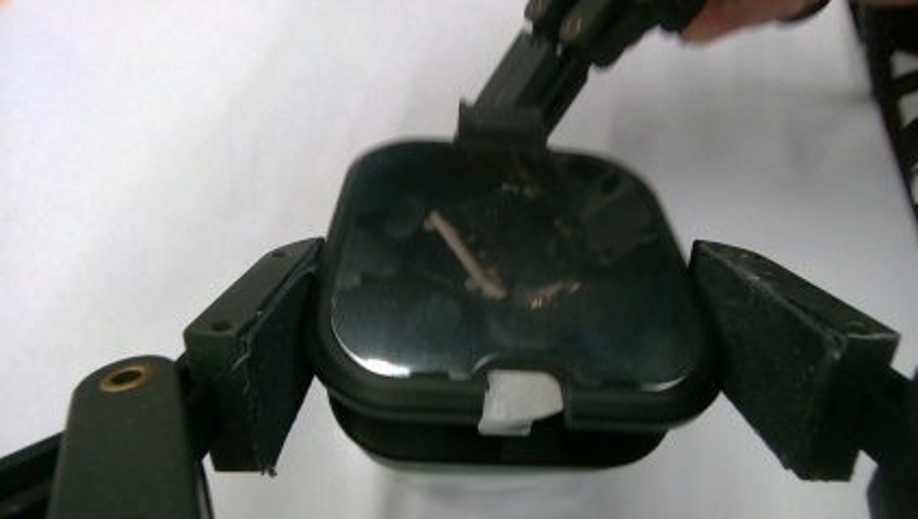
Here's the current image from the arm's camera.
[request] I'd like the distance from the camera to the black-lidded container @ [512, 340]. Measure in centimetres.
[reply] Close to 8.0 centimetres.
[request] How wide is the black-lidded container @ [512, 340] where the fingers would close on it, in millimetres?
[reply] About 71 millimetres across.
